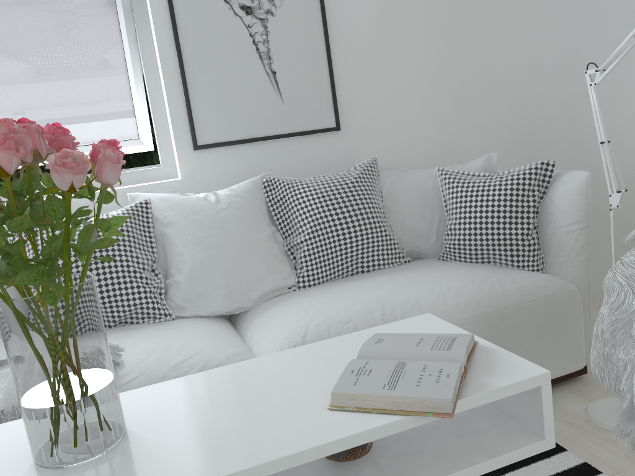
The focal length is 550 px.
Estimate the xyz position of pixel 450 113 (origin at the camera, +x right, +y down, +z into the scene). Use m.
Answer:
(0.70, -0.66, 2.91)

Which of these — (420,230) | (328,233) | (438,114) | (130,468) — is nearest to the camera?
(130,468)

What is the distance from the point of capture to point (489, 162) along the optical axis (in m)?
2.32

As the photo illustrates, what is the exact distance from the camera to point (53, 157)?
770 mm

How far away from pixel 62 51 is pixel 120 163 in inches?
76.7

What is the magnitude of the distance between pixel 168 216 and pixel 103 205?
48 cm

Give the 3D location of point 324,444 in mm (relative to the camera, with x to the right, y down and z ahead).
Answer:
(11, 342, 911)

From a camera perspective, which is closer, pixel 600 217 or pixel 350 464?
pixel 350 464

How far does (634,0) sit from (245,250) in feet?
6.46

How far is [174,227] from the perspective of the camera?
2.07 metres

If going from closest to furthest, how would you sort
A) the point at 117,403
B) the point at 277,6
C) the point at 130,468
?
1. the point at 130,468
2. the point at 117,403
3. the point at 277,6

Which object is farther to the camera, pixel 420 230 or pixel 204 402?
pixel 420 230

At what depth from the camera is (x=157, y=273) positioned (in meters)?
2.03

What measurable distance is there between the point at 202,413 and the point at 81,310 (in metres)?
0.32

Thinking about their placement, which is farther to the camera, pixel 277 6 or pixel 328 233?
pixel 277 6

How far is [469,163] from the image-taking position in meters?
2.35

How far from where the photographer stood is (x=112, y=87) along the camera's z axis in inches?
106

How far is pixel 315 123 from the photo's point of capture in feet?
8.75

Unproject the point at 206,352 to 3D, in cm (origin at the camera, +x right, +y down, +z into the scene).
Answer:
(-33, 34, 164)

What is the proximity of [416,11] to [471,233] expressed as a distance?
1317mm

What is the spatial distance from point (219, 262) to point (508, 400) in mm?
1173

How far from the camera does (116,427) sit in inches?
39.2

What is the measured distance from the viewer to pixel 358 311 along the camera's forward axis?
180cm
